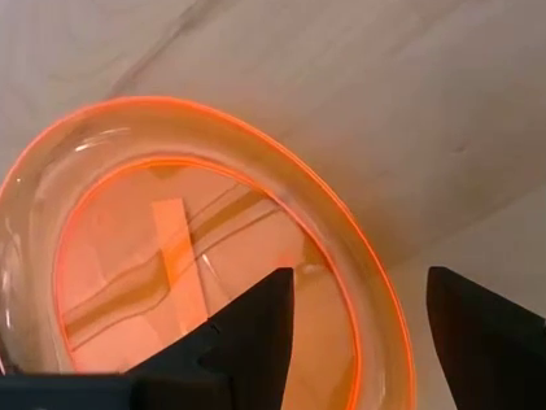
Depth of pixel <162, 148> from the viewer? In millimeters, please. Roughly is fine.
approx. 127 millimetres
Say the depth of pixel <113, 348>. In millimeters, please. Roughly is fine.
approx. 147 millimetres
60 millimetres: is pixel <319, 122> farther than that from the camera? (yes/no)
yes
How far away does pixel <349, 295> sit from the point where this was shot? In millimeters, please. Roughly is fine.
approx. 110 millimetres
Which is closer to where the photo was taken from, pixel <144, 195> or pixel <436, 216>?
pixel <436, 216>
